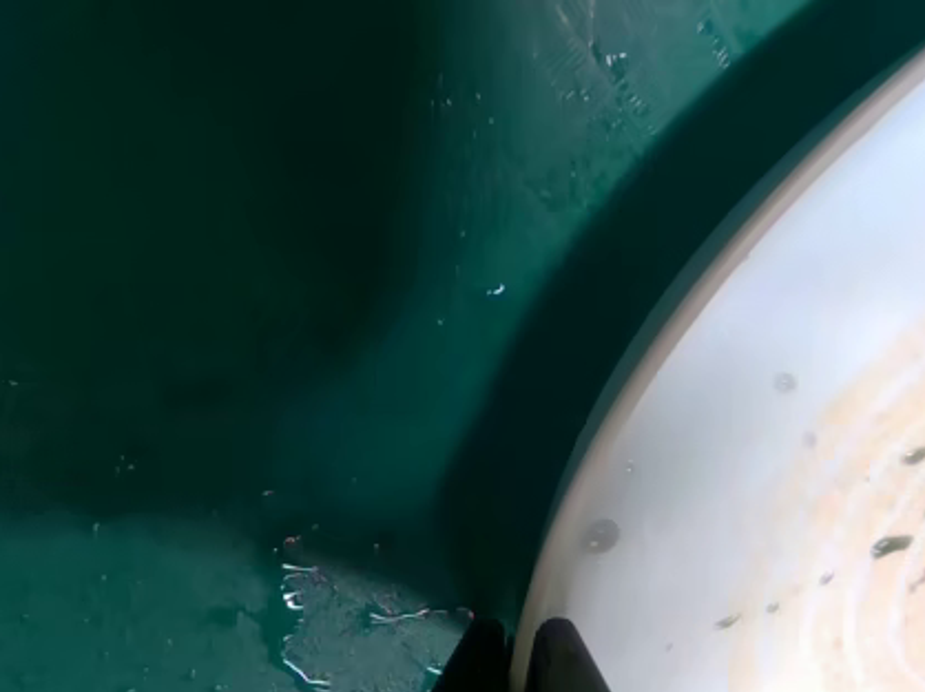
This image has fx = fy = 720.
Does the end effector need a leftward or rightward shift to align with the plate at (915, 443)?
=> Going by the photo, right.
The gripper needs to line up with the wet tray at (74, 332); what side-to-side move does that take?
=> Close to 4.5 cm to the left.
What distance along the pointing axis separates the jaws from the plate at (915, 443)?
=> The plate at (915, 443): 1.2 cm.
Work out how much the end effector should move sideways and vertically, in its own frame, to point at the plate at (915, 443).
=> Shift 5.3 cm to the right and 2.5 cm up.
